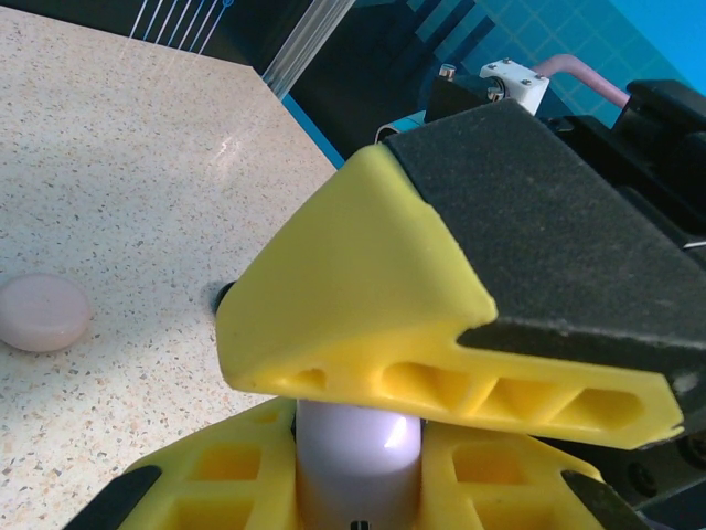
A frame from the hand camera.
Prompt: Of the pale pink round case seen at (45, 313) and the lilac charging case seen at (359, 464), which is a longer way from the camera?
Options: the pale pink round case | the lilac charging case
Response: the pale pink round case

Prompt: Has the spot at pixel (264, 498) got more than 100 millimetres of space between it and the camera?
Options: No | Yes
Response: No

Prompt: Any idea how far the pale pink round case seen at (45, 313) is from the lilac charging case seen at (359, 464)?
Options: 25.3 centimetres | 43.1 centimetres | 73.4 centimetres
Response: 25.3 centimetres

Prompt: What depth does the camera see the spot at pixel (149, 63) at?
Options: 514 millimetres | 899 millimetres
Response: 514 millimetres

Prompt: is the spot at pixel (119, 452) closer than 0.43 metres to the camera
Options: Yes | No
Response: Yes

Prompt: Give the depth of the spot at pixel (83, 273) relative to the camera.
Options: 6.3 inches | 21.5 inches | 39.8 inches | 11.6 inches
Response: 11.6 inches

